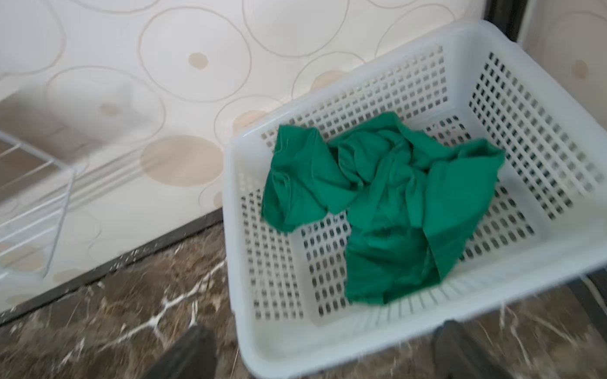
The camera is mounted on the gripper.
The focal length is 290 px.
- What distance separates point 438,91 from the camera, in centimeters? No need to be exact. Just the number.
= 37
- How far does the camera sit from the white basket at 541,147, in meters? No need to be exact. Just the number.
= 0.28
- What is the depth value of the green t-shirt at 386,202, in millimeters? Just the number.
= 332
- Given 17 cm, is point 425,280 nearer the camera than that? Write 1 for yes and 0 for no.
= 0
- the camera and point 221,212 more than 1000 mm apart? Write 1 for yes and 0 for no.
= 0
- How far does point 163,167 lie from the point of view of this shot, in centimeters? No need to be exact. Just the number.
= 41
